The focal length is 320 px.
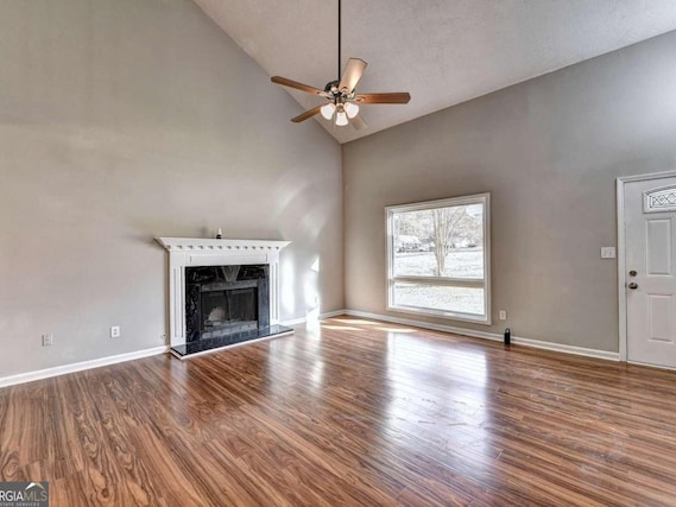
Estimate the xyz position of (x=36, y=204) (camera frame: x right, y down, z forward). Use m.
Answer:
(-3.15, -0.51, 3.52)

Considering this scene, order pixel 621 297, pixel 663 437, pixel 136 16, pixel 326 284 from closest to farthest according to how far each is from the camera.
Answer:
pixel 663 437 < pixel 621 297 < pixel 136 16 < pixel 326 284

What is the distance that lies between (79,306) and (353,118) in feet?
12.2

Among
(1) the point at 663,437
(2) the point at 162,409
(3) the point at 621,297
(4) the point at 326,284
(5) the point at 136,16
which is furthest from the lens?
(4) the point at 326,284

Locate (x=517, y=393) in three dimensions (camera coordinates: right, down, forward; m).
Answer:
(1.64, 1.28, 2.84)

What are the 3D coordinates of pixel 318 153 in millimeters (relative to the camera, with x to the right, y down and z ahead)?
(-341, -1903, 6134)

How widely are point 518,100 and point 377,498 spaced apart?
4764mm

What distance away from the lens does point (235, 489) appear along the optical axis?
5.95ft

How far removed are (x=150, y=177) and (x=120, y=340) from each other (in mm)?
2050

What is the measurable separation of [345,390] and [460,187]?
3443 mm

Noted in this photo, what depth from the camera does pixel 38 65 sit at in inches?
139

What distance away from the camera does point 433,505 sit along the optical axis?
164 cm

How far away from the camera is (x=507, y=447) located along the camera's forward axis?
2.08m

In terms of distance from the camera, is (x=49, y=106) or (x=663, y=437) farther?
(x=49, y=106)

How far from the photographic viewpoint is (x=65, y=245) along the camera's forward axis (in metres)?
3.68

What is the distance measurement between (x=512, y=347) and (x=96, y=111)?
19.4 ft

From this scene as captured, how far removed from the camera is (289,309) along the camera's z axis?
571 centimetres

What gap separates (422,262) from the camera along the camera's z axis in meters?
5.47

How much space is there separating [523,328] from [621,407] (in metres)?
1.75

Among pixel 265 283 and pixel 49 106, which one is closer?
pixel 49 106

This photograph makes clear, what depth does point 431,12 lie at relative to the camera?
12.2ft

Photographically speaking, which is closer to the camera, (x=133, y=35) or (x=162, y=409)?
(x=162, y=409)

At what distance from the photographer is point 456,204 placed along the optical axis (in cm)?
489
